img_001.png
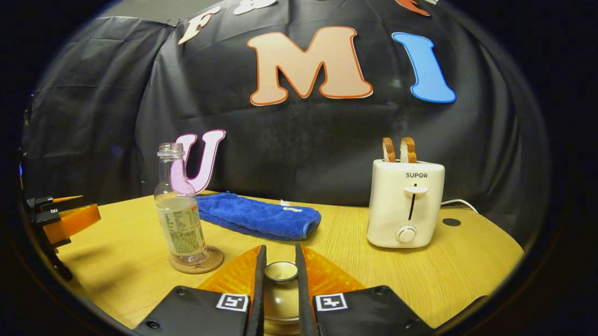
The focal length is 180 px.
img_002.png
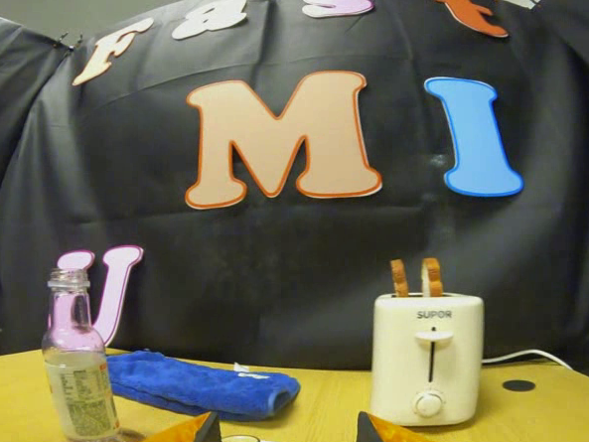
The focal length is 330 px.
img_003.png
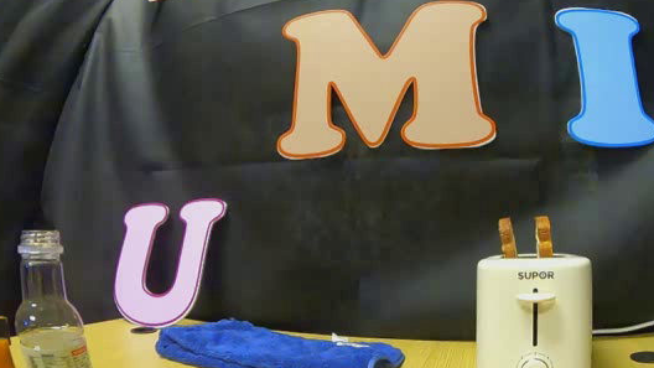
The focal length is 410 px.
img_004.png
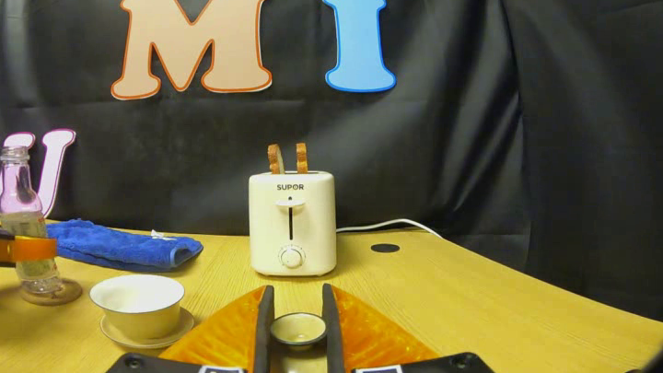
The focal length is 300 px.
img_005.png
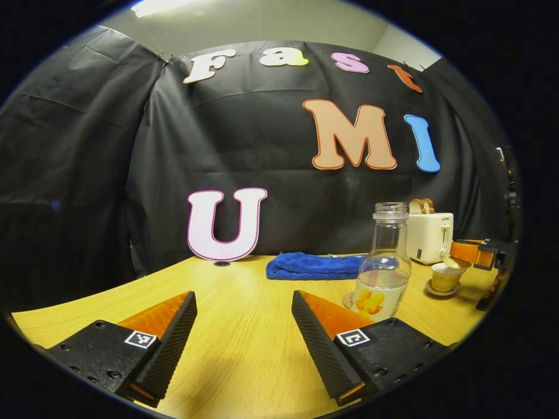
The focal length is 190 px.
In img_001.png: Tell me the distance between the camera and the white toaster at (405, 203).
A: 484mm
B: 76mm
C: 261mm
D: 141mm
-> C
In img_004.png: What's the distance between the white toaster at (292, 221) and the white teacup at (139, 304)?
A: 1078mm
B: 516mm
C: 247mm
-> C
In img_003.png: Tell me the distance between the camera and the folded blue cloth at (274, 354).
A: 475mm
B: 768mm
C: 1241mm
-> A
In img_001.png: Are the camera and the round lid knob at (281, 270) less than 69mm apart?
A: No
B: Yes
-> A
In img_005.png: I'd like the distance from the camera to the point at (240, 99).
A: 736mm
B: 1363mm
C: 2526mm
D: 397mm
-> A
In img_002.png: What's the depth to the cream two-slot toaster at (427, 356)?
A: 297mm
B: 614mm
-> A
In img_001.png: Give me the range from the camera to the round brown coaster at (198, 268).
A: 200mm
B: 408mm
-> A
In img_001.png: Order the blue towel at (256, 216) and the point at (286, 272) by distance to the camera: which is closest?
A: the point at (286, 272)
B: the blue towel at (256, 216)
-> A
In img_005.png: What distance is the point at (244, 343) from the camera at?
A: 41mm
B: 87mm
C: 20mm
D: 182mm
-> D
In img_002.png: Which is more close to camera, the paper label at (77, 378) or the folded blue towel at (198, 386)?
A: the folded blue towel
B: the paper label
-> B
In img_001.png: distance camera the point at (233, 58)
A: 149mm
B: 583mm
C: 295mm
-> B
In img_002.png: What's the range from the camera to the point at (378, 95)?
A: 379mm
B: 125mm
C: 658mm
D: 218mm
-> C
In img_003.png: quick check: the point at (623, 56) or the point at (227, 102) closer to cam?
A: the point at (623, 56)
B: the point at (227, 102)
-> A
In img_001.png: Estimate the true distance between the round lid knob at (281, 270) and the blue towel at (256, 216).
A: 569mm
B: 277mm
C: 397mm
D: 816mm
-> B
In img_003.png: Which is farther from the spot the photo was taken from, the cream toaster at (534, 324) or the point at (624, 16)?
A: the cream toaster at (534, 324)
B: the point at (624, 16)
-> B
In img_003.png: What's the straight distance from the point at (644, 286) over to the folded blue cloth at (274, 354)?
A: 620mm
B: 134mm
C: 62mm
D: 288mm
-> A
